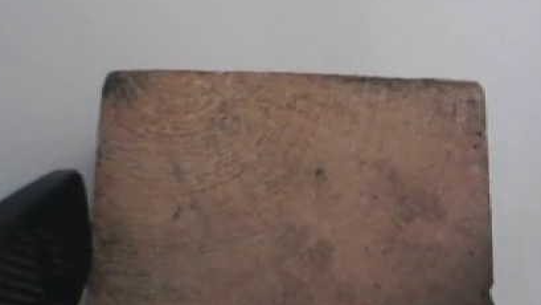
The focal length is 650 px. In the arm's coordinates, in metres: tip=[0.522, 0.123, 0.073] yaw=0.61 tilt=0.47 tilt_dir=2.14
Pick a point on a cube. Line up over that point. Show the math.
Cube: at (290, 244)
Going straight down, the gripper lands at: (323, 249)
Offset right in the picture ~ -0.006 m
Offset up in the picture ~ 0.000 m
Picture right, in the arm's axes = (cos(yaw), sin(yaw)) = (cos(0.61), sin(0.61)) = (0.820, 0.573)
Picture up, in the arm's axes = (-sin(yaw), cos(yaw)) = (-0.573, 0.820)
Move = offset right * picture right + offset up * picture up = -0.006 * (0.820, 0.573) + 0.000 * (-0.573, 0.820) = (-0.005, -0.003) m
Goal = tip + move = (0.522, 0.123) + (-0.005, -0.003) = (0.517, 0.120) m
Distance to move = sqrt((-0.005)**2 + (-0.003)**2) = 0.006 m
Lined up before moving (within 0.02 m)? 0.006 < 0.02, so yes
